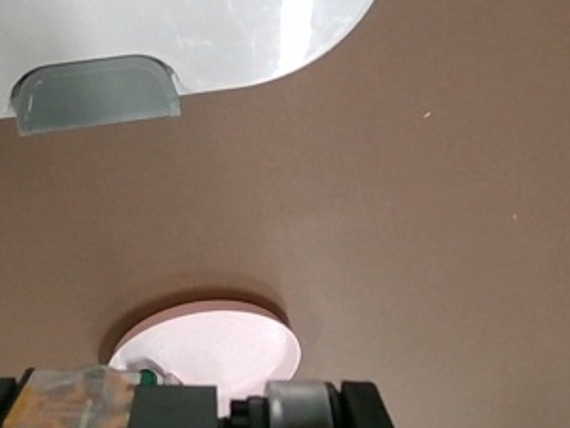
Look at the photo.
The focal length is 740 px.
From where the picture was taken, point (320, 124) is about 52.5 cm away.
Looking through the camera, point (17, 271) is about 56.7 cm away.
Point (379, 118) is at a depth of 53.5 cm.
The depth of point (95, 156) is 49.9 cm.
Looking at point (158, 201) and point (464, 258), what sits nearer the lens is point (158, 201).
